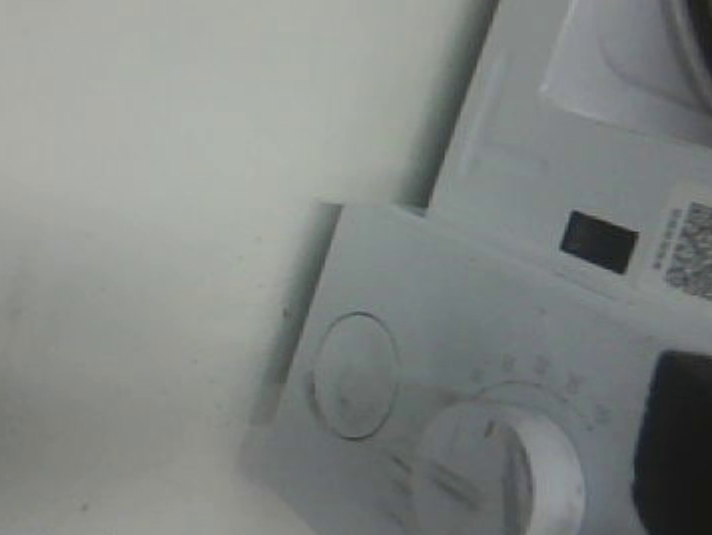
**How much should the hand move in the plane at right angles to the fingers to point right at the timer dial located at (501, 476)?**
To face the timer dial located at (501, 476) head-on, the hand should translate 58 mm to the right and 70 mm down.

